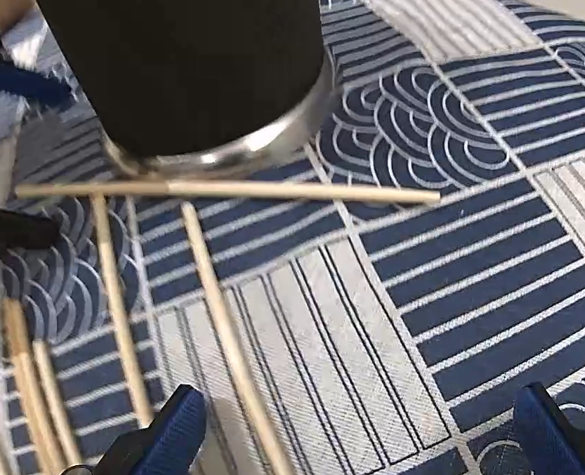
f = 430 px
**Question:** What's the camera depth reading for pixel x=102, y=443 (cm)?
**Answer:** 12.0cm.

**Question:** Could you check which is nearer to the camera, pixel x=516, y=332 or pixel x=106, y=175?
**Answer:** Pixel x=516, y=332.

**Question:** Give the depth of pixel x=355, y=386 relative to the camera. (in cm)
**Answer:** 11.9cm.

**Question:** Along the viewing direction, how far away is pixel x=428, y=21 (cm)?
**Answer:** 21.0cm.

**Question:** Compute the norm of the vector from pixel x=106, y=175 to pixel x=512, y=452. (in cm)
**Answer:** 18.9cm.

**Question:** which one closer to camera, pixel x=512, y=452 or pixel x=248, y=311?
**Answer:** Pixel x=512, y=452.

